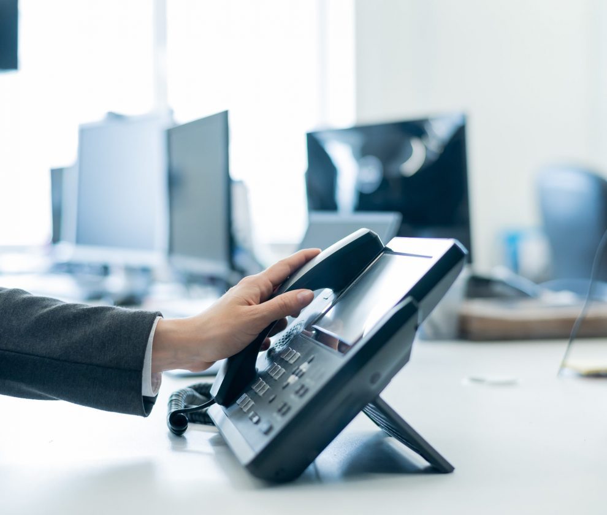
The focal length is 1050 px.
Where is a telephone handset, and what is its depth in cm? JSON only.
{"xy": [311, 279], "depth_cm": 91.2}
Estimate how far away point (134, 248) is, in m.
2.139
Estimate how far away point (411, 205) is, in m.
1.706
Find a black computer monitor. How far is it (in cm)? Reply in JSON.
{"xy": [200, 198], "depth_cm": 178.8}
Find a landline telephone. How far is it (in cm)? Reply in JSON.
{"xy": [333, 354], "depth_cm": 79.8}
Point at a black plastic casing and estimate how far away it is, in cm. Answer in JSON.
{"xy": [332, 376], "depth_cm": 75.9}
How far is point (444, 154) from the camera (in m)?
1.688
